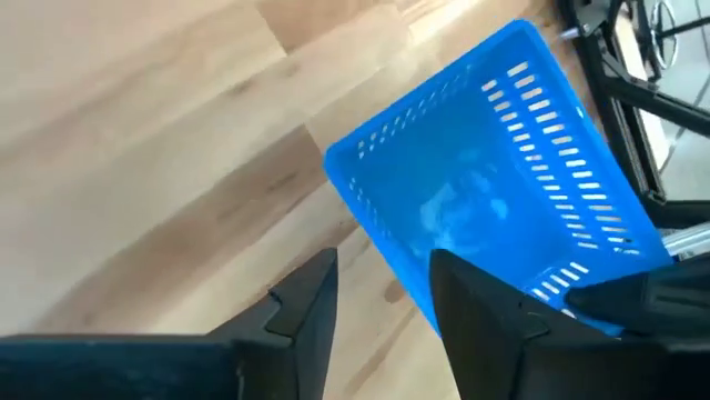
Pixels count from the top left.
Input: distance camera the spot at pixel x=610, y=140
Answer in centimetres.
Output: Depth: 51.5 centimetres.
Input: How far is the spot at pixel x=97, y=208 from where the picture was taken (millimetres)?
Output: The spot at pixel x=97, y=208 sits about 191 millimetres away.
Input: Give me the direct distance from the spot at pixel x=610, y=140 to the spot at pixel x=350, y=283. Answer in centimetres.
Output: Close to 46.8 centimetres.
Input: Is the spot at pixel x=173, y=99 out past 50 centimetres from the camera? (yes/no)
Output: No.
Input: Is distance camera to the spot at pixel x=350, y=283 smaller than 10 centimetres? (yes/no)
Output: No.
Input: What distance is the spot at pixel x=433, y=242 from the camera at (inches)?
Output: The spot at pixel x=433, y=242 sits about 11.0 inches away.
